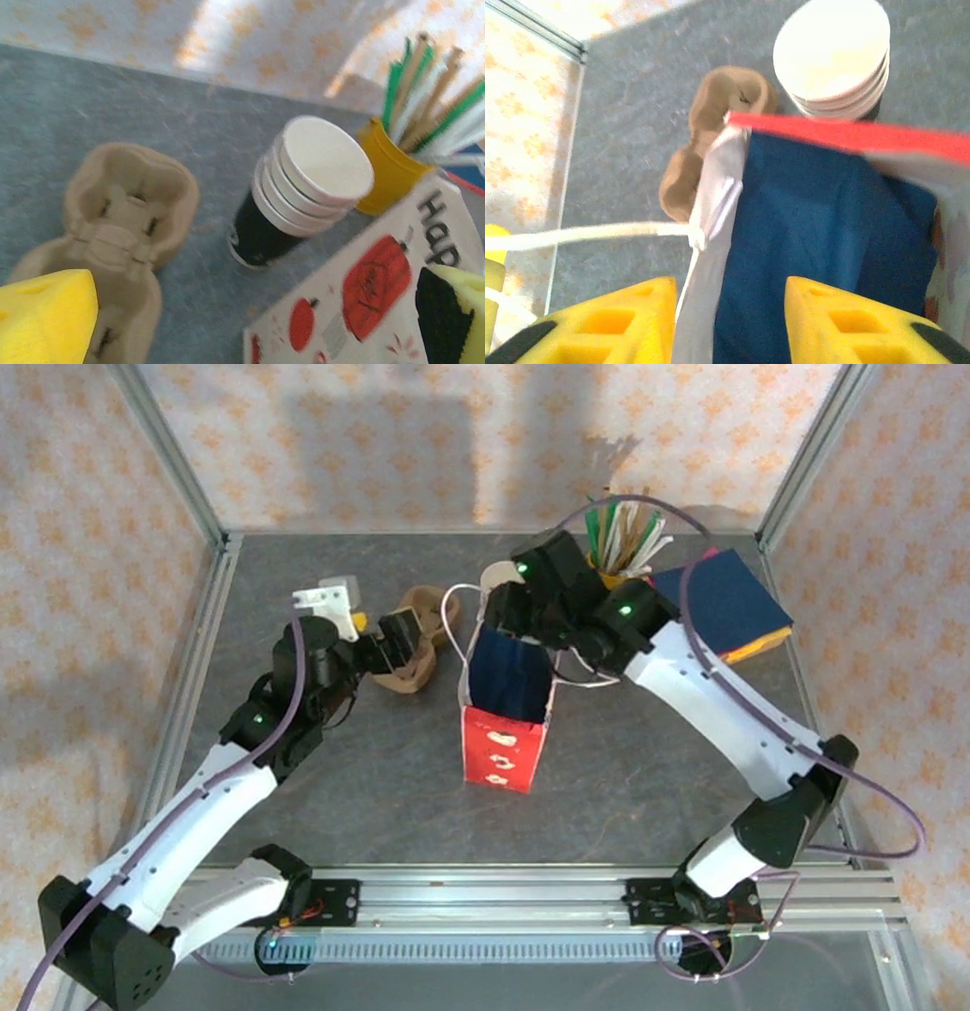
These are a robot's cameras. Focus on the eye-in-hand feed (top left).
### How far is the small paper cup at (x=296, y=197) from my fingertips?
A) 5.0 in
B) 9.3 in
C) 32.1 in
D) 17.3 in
B)

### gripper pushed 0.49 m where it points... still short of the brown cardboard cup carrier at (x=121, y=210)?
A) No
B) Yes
A)

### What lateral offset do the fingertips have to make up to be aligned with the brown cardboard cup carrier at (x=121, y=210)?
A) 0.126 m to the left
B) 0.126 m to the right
A)

